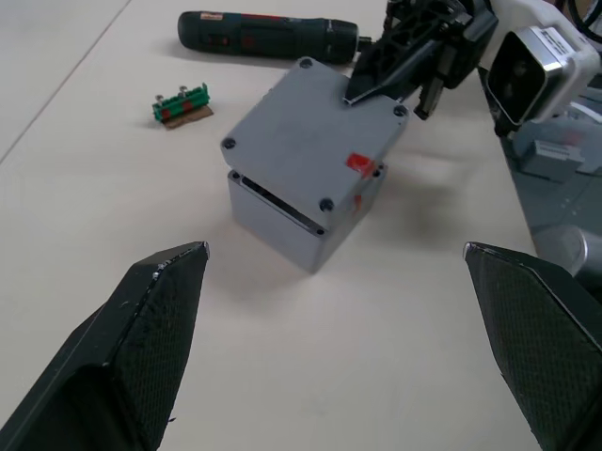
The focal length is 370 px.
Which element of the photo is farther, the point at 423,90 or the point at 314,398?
the point at 423,90

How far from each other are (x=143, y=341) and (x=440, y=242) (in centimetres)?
21.8

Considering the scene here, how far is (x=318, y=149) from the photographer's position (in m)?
0.188

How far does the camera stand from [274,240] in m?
0.227

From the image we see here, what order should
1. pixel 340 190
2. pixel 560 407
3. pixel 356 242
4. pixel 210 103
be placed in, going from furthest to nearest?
pixel 210 103, pixel 356 242, pixel 340 190, pixel 560 407

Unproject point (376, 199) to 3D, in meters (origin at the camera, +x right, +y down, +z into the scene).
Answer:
(0.054, -0.018, 0.266)

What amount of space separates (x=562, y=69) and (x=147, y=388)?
0.783ft

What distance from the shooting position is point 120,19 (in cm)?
39.0

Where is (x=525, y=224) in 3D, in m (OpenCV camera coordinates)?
(0.157, 0.000, 0.258)

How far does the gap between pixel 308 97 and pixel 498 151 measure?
181 millimetres

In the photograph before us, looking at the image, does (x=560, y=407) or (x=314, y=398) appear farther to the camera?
(x=314, y=398)

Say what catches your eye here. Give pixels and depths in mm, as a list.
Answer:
- lid (315, 141): 191 mm
- box (293, 221): 198 mm

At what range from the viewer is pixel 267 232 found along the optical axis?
0.226m

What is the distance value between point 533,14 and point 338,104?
0.419 ft

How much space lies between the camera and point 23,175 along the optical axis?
0.842ft

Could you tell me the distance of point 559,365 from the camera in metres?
0.064

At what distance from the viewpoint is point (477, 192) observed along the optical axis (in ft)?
0.893

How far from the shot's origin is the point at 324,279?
225 mm
